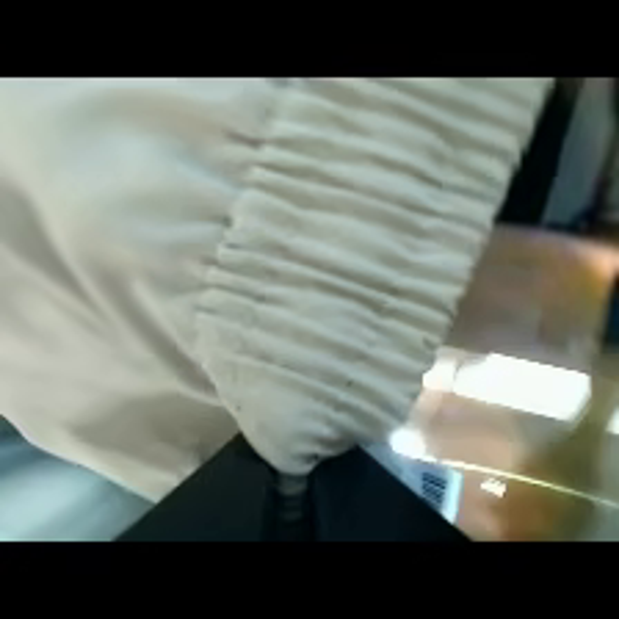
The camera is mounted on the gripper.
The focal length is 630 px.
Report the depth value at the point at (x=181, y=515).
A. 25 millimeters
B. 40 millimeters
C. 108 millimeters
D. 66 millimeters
C

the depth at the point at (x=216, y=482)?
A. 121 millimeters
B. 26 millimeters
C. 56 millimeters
A

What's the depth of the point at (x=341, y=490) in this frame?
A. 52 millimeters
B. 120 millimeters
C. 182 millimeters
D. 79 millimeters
B

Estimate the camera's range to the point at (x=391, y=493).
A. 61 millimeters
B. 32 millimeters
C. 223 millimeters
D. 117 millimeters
D

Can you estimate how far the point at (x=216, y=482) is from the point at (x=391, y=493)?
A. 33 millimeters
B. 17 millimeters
A

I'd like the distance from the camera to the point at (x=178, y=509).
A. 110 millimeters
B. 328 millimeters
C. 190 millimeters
A

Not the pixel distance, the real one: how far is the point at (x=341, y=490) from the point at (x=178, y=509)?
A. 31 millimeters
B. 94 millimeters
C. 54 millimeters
A

